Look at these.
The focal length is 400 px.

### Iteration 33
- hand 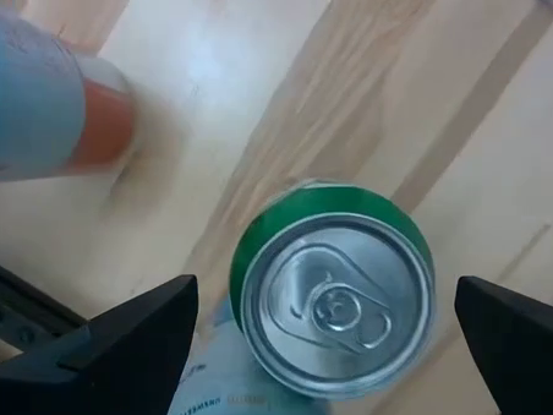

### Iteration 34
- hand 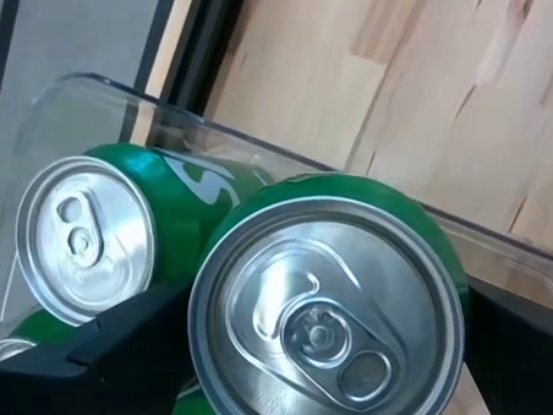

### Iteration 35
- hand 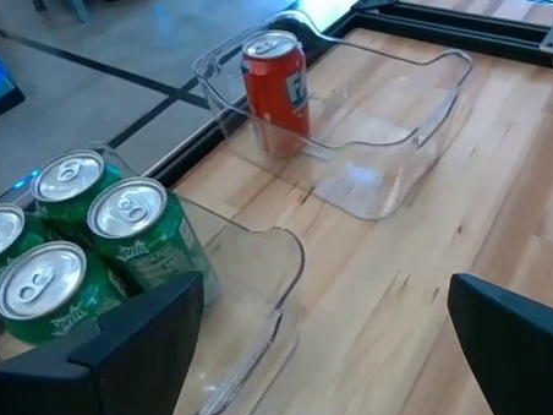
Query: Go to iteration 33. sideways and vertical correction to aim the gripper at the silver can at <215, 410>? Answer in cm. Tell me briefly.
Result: Go 3.2 cm left and 3.8 cm down.
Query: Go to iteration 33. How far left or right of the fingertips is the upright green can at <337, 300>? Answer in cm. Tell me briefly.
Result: 0.3 cm right, roughly.
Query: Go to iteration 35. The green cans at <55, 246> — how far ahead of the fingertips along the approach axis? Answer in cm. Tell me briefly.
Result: 13.3 cm ahead.
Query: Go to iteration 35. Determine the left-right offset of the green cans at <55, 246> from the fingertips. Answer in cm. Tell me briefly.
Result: Approximately 16.0 cm left.
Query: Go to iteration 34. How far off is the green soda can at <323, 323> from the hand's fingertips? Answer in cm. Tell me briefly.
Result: Approximately 2.6 cm.
